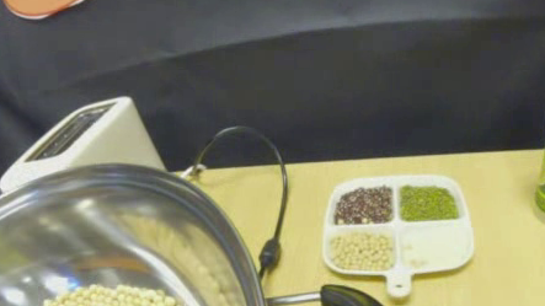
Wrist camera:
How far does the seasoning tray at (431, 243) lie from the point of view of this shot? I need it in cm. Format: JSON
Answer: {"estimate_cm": 39.3}
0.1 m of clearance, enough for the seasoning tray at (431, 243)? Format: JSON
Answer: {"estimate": false}
